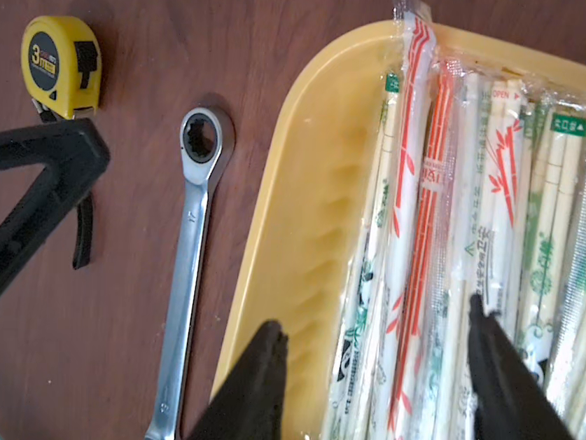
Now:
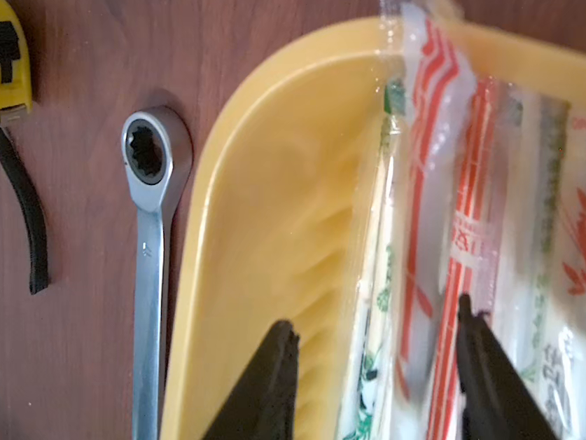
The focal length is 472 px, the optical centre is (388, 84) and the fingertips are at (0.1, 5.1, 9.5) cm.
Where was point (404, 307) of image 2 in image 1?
[392, 224]
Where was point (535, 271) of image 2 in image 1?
[474, 185]
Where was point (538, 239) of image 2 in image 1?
[475, 165]
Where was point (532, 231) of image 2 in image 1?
[472, 160]
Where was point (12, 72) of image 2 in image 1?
[88, 81]
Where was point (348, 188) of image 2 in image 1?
[356, 152]
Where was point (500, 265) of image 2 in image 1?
[453, 185]
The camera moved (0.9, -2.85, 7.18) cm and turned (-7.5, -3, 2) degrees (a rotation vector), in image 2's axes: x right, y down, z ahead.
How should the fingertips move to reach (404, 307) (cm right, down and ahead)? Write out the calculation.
Same point in image 1: (392, 224)
Lens distortion: small
With the camera's turn undone = (392, 224) rotated by (7.5, 3, -2) degrees = (420, 159)
Shift in y = 159 − 307 = -148 px
Pixels from centre = 159 − 84 = 75 px
Depth = (focal length × move down − pixels from centre × move ahead) / shift = (472 × (-2.85) − 75 × 7.18) / (-148) = (-1345.2 − 538.5) / (-148) = -1883.7 / (-148) = 12.7 cm
Right of the camera ≈ 0.4 cm
Down from the camera ≈ 5.6 cm
From the fingertips = (right, down, depth) − fingertips = (0.4, 5.6, 12.7) − (0.1, 5.1, 9.5) = (0.3, 0.5, 3.2) cm
Would the fingertips close on that exact spot? no
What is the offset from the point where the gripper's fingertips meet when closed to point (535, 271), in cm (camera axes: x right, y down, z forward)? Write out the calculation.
Same point in image 1: (474, 185)
Lens distortion: small
With the camera's turn undone = (474, 185) rotated by (7.5, 3, -2) degrees = (500, 119)
Shift in y = 119 − 271 = -152 px
Pixels from centre = 119 − 84 = 35 px
Depth = (focal length × move down − pixels from centre × move ahead) / shift = (472 × (-2.85) − 35 × 7.18) / (-152) = (-1345.2 − 251.3) / (-152) = -1596.5 / (-152) = 10.5 cm
Right of the camera ≈ 3.3 cm
Down from the camera ≈ 3.9 cm
From the fingertips = (right, down, depth) − fingertips = (3.3, 3.9, 10.5) − (0.1, 5.1, 9.5) = (3.2, -1.2, 1.0) cm
Would the fingertips close on that exact spot? maybe
